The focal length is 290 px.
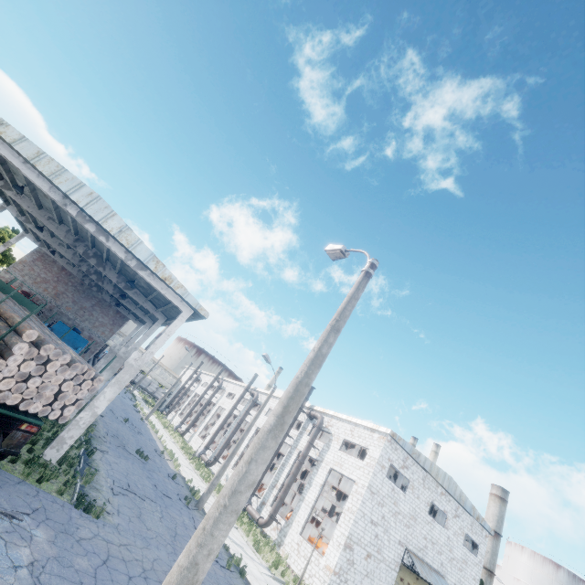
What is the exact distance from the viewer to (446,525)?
84.1 feet

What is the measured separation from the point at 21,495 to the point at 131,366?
548 centimetres

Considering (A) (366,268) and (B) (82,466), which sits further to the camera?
(B) (82,466)

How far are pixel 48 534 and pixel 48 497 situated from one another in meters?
1.88

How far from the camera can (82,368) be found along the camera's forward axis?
9305 millimetres

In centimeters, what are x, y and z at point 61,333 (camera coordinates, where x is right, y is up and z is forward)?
(-1900, -335, 2408)

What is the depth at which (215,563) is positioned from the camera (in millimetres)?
12930

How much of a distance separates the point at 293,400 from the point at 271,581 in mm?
17284

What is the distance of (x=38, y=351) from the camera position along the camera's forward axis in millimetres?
8000

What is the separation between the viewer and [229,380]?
50.2 meters

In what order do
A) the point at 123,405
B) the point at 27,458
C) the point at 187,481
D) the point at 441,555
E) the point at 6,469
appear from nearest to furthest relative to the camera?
1. the point at 6,469
2. the point at 27,458
3. the point at 187,481
4. the point at 441,555
5. the point at 123,405

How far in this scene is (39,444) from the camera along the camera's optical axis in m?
12.0

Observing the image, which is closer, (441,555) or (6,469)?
(6,469)

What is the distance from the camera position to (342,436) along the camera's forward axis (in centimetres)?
2595

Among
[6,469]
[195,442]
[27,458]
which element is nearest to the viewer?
[6,469]

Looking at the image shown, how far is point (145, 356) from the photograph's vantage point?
13547 mm

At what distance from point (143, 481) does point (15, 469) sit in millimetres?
8687

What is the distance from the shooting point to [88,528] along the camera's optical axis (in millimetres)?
9070

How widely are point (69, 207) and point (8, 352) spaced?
7.64 meters

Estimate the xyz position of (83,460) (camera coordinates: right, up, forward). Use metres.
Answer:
(-9.61, -7.72, 13.46)

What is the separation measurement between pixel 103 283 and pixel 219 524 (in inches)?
986

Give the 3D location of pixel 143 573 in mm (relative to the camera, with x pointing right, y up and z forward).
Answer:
(-4535, -8528, 8875)
